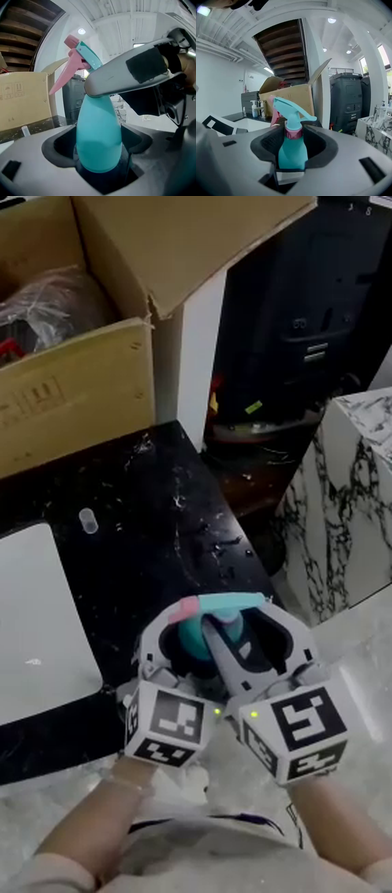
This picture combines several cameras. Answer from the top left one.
[INFO] sensor-to-spray bottle @ (98,134) distance: 7.9 centimetres
[INFO] point (58,115)–the spray bottle @ (98,134) distance: 65.7 centimetres
[INFO] further back: point (71,84) or point (97,123): point (71,84)
